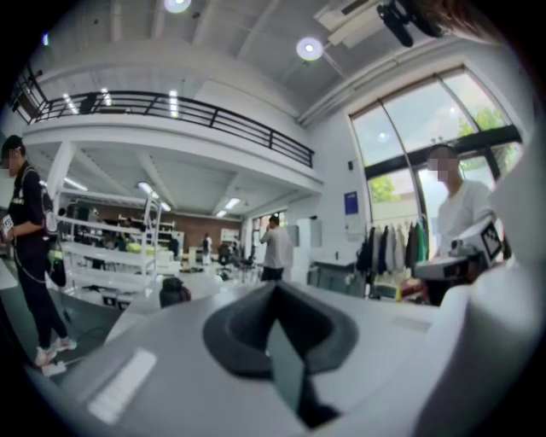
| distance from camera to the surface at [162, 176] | 2.66 m |
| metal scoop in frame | false |
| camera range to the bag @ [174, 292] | 0.46 m |
